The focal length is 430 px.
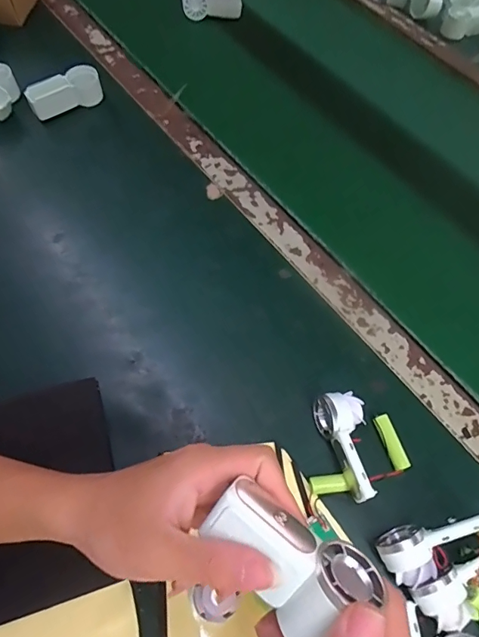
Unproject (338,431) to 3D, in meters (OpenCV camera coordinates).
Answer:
(0.086, 0.099, 0.371)

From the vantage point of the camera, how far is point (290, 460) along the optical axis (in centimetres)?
38.6

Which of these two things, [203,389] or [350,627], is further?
[203,389]

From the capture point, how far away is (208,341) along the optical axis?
44.0cm

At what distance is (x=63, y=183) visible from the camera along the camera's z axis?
1.965 feet

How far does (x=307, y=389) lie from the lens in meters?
0.418

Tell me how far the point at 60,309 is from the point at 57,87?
0.971 ft

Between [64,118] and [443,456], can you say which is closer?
[443,456]

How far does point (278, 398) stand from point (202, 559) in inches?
8.24

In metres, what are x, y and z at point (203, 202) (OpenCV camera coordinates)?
(-0.043, -0.139, 0.517)

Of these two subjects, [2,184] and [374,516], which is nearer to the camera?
[374,516]

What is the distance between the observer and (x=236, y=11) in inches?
27.68

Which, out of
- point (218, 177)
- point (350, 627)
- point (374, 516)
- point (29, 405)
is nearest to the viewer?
point (350, 627)

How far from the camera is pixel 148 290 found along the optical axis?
0.462 meters

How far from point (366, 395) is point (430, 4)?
2.207 feet

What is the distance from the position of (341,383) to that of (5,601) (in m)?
0.334

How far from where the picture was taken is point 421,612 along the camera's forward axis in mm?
328

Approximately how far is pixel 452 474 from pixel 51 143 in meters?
0.619

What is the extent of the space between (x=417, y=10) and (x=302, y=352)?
0.655 meters

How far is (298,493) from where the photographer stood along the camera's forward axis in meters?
0.376

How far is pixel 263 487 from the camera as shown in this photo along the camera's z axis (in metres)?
0.243

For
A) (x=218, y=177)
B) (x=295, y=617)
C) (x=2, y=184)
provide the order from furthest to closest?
(x=2, y=184), (x=218, y=177), (x=295, y=617)

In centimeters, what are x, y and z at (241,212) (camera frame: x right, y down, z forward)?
(0.3, -12.7, 51.3)
